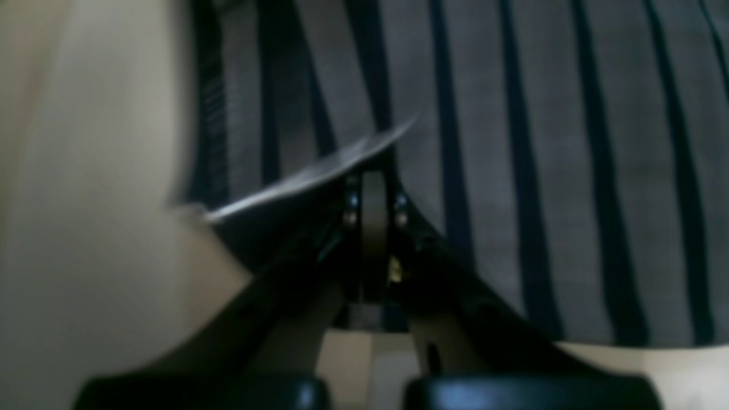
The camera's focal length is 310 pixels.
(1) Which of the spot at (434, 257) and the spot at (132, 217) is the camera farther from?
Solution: The spot at (132, 217), by depth.
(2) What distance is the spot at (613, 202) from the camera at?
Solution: Approximately 0.122 meters.
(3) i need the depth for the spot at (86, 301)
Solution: It's roughly 0.151 meters from the lens.
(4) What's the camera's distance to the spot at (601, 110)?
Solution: 0.126 meters or so.
